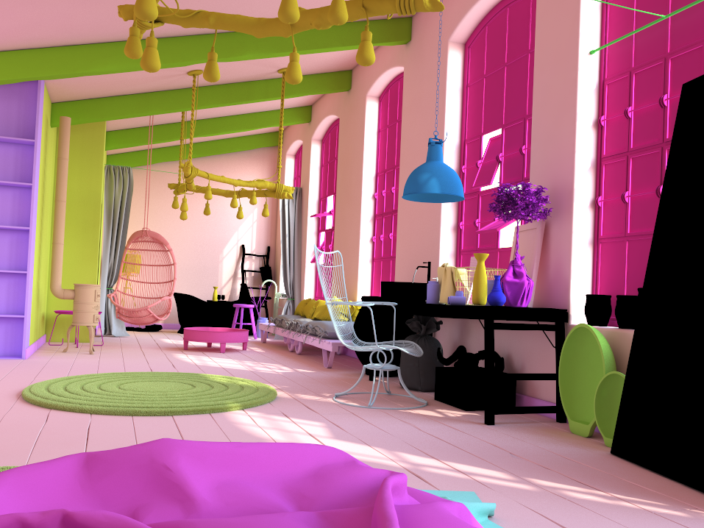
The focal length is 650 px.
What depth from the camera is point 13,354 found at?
705 centimetres

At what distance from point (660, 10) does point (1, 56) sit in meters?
5.66

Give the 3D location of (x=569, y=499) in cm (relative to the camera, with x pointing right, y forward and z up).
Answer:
(95, 284, -103)

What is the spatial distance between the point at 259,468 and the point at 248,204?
11957mm

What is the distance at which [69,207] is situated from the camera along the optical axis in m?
9.10

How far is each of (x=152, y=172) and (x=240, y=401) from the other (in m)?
8.97

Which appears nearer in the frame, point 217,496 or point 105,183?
point 217,496

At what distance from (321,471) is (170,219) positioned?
11.7 meters

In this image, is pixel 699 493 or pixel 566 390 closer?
pixel 699 493

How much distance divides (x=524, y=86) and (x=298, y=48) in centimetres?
264

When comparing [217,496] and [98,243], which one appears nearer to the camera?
[217,496]

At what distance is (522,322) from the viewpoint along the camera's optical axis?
17.4ft

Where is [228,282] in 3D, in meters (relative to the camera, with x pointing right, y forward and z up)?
(-2.48, 13.08, -0.36)

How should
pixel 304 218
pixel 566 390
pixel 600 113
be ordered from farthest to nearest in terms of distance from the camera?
pixel 304 218 > pixel 600 113 > pixel 566 390

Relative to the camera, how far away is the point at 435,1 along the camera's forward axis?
323 centimetres

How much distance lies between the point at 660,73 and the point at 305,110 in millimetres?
7745

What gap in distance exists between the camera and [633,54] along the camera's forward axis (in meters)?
4.63

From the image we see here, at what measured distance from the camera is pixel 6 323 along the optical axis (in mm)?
7038

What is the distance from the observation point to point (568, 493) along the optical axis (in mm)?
2943

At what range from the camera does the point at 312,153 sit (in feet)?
37.5

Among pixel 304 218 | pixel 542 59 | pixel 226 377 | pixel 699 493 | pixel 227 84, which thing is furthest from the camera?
pixel 304 218

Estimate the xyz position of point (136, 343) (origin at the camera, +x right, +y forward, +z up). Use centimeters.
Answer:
(-313, 943, -115)

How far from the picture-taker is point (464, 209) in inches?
264
